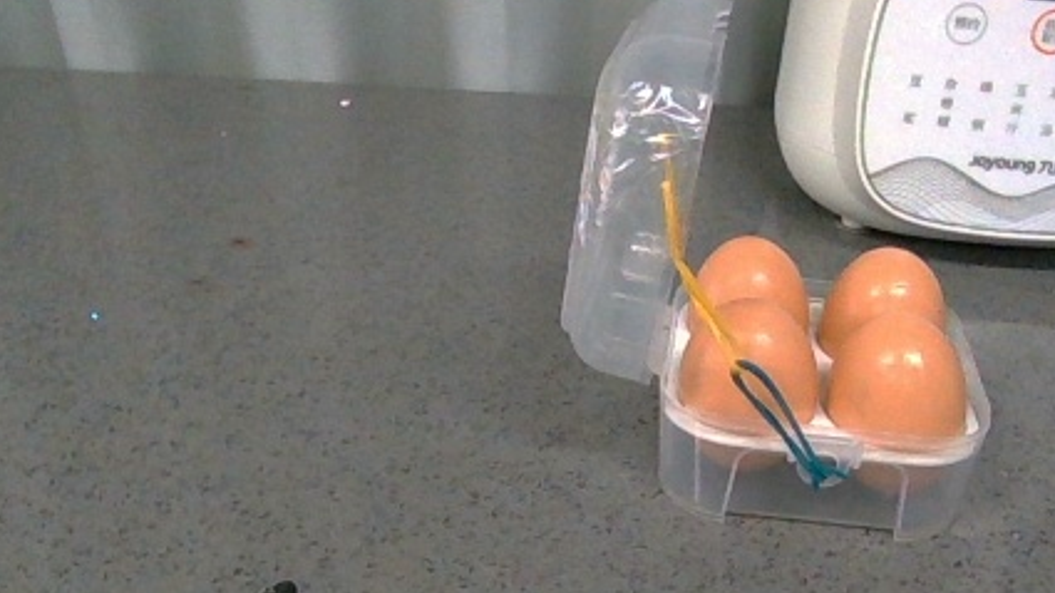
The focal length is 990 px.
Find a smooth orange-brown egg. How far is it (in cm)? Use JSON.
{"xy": [889, 276], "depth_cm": 33.0}
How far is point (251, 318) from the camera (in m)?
0.412
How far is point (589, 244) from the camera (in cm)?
26.8
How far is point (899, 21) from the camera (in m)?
0.424
